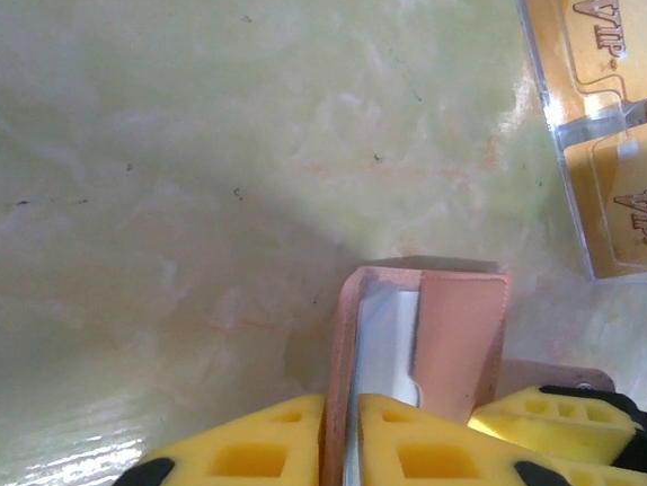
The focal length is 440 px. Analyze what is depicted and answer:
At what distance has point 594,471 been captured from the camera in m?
0.150

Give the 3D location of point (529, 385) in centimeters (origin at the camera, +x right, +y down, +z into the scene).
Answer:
(10.5, 7.2, 22.1)

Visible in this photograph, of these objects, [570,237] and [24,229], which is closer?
[24,229]

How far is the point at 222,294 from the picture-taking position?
0.126 meters

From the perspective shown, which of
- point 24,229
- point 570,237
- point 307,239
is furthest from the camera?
point 570,237

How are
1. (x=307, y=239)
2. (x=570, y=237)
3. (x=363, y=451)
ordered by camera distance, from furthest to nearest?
(x=570, y=237) → (x=307, y=239) → (x=363, y=451)

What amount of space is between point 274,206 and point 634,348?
0.987 ft

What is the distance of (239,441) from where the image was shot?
0.070 metres

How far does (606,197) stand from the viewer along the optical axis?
0.734 feet

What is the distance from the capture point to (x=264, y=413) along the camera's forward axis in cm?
8.0

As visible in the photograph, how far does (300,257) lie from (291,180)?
24 mm

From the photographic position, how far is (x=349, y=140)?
14.7 cm

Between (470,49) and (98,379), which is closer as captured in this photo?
(98,379)

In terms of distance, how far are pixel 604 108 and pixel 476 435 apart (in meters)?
0.194

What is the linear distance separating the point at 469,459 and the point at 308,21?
0.406ft

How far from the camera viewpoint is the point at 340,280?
0.149 metres

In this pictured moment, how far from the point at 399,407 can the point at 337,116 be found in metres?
0.095

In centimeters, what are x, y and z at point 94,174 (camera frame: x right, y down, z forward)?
(-5.4, -1.6, 10.5)

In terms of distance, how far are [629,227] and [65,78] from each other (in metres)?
0.256

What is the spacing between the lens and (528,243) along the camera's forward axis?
21.3 centimetres

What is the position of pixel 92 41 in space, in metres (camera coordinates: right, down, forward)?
(-0.053, -0.046, 0.103)

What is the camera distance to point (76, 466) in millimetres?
108

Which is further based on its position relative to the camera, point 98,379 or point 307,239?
point 307,239
